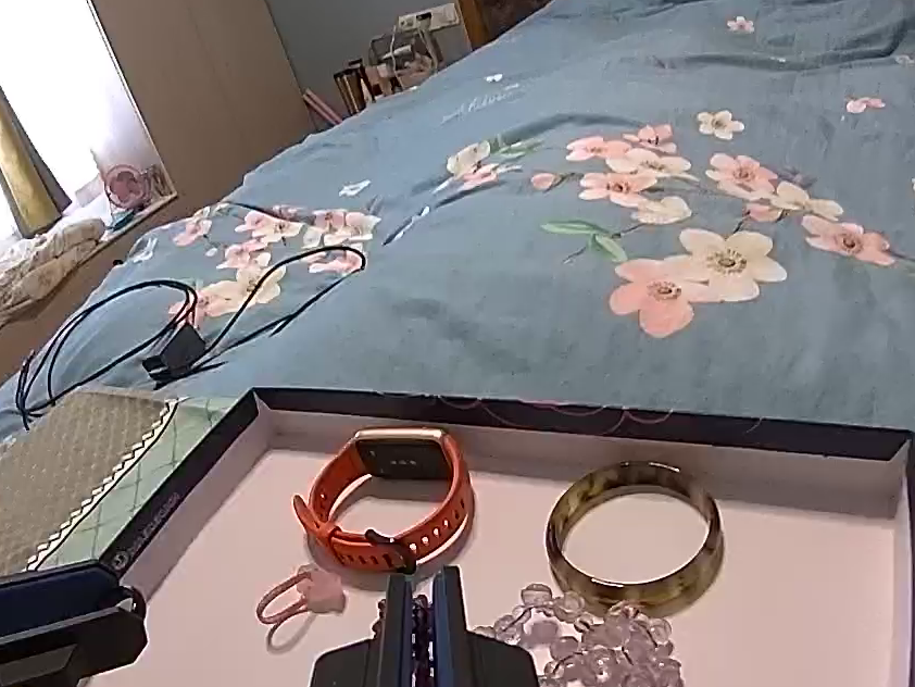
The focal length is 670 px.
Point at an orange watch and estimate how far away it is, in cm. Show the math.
Position in the image: (397, 454)
Opposite edges: (334, 559), (453, 438)
Size in the image = sqrt((453 - 334)**2 + (559 - 438)**2) = 170 px
Physical size ~ 6.6 cm
Depth = focal length * physical size / size in the image = 670 * 6.6 / 170 = 26.0 cm
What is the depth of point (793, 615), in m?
0.181
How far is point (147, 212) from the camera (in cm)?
225.3
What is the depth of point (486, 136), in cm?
85.4
